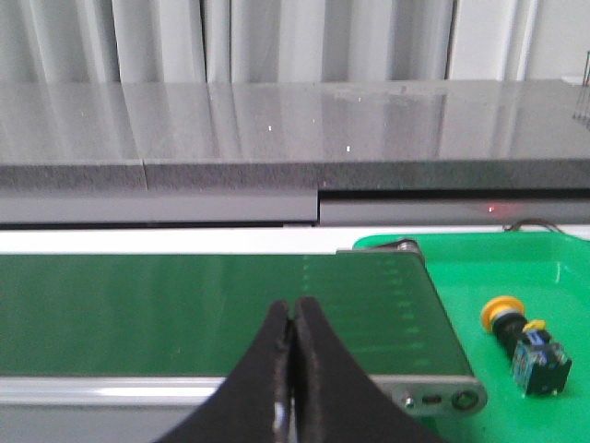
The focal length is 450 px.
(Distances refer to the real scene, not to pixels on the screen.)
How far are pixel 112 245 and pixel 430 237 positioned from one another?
1.276ft

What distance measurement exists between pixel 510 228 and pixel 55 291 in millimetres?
504

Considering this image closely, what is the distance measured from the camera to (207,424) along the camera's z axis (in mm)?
64

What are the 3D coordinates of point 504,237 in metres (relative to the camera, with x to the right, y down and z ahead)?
(0.241, 0.030, 0.518)

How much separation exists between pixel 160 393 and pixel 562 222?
0.57 metres

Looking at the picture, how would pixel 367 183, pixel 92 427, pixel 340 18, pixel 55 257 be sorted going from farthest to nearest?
pixel 340 18
pixel 367 183
pixel 55 257
pixel 92 427

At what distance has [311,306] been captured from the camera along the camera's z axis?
0.11m

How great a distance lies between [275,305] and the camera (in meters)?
0.11

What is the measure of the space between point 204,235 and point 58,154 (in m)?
0.22

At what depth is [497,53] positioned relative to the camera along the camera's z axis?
1.15 metres

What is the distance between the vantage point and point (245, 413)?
2.61 inches

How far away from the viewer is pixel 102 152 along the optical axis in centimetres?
61.5

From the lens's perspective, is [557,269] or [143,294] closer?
[143,294]

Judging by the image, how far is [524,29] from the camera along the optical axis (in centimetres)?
111.8

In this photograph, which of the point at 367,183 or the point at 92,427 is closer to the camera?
the point at 92,427

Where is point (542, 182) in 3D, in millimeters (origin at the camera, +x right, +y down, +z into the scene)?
(321, -37, 588)

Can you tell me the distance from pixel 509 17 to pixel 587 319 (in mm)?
915

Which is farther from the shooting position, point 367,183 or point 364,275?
point 367,183

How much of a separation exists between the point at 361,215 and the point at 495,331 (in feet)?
0.87

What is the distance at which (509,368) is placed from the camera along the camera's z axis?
369 mm

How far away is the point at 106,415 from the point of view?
0.29 meters

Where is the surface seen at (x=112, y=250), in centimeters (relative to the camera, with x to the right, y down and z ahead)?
(-22.4, 4.9, 56.8)

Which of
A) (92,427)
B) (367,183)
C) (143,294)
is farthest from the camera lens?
(367,183)
